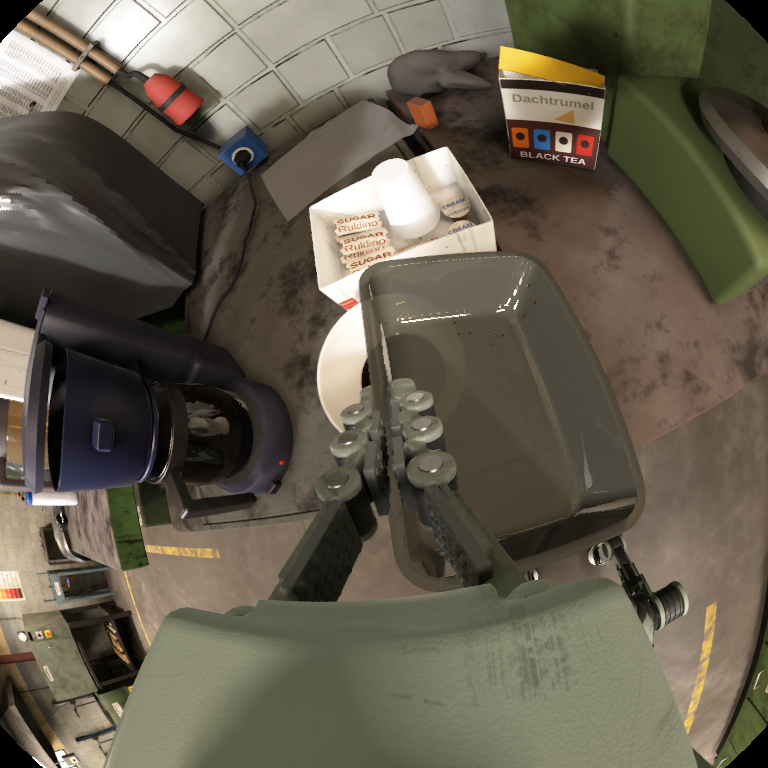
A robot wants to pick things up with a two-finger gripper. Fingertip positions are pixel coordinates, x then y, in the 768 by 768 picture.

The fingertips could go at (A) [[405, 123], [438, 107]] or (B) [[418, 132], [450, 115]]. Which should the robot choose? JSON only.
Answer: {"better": "A", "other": "misses"}

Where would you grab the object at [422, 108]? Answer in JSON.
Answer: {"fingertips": [[410, 125], [437, 106]]}

